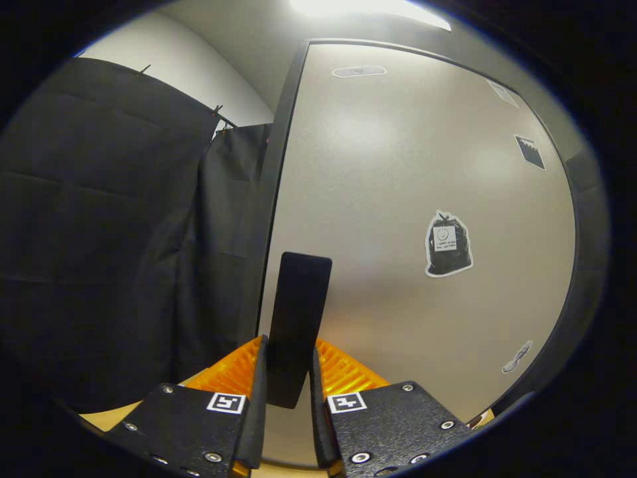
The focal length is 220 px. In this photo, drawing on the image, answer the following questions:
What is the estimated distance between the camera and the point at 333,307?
0.510 feet

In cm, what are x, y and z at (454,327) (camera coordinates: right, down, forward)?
(12.1, 8.3, 14.0)

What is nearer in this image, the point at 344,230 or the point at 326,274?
the point at 326,274

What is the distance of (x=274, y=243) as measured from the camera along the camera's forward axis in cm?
16.5

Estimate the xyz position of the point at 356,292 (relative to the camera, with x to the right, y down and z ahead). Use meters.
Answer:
(0.030, 0.045, 0.154)

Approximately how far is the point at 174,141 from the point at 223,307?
653mm

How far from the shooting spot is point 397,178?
0.513 ft

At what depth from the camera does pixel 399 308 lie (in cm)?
14.9

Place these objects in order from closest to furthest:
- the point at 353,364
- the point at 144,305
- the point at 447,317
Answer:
1. the point at 353,364
2. the point at 447,317
3. the point at 144,305

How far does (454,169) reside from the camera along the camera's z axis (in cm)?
14.9

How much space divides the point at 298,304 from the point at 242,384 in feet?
0.207

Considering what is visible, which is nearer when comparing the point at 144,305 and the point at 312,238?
the point at 312,238

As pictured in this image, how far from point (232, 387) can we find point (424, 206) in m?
0.183

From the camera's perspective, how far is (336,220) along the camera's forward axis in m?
0.161

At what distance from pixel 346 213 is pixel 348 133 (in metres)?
0.084

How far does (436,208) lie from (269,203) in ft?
0.449

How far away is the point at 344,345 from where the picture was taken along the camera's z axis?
15.2 cm

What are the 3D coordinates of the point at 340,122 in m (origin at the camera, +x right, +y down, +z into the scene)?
(0.024, -0.120, 0.166)

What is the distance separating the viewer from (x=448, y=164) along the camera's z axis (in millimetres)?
150

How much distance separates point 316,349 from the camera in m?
0.120

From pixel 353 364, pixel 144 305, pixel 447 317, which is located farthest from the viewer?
pixel 144 305

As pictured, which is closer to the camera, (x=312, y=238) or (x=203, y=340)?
(x=312, y=238)

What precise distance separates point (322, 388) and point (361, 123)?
219 millimetres
